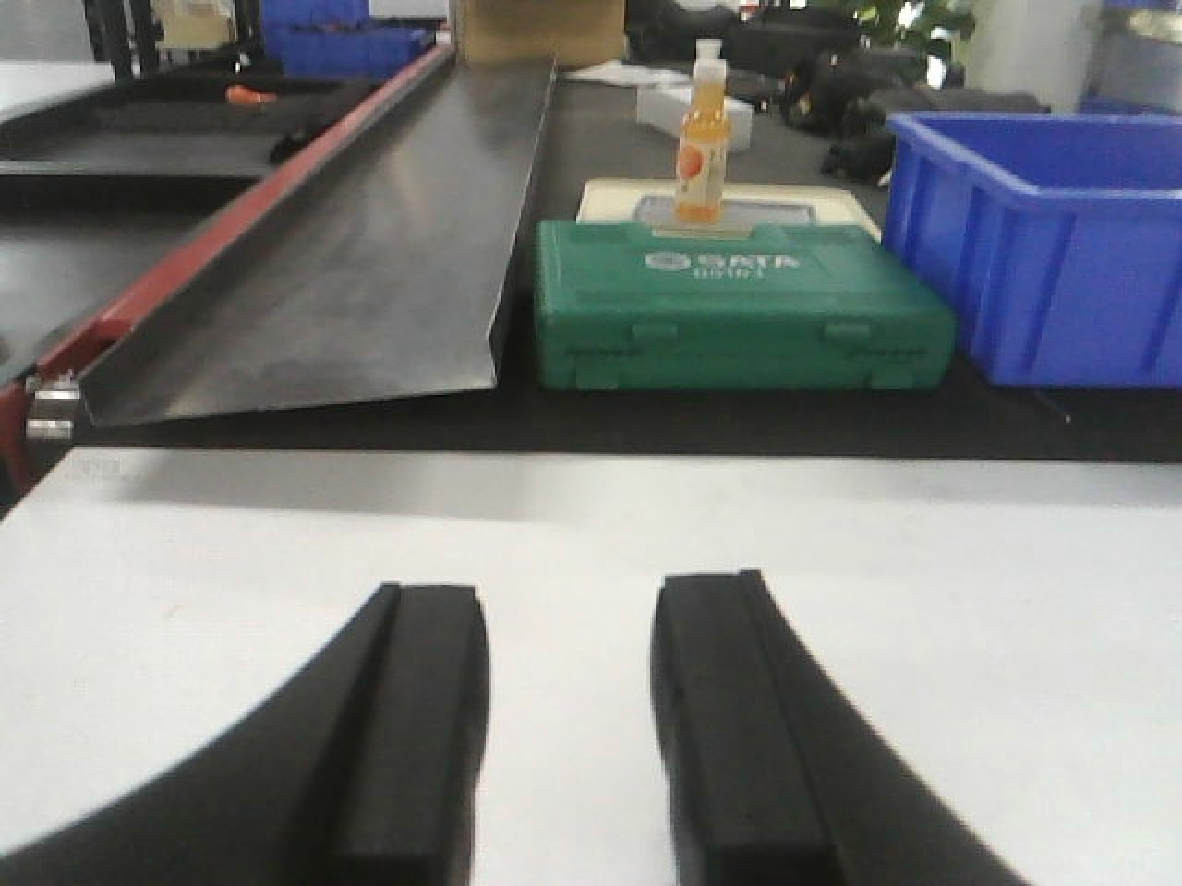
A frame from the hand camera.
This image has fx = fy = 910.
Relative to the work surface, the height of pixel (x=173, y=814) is 0.321 m.
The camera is 0.384 m above the work surface.
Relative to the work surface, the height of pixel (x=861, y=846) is 0.321 m.
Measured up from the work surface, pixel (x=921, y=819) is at 0.319 m.
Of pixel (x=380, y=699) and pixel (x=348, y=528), pixel (x=380, y=699) is higher.
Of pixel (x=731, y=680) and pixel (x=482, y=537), pixel (x=482, y=537) is lower.
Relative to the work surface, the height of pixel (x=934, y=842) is 0.321 m.
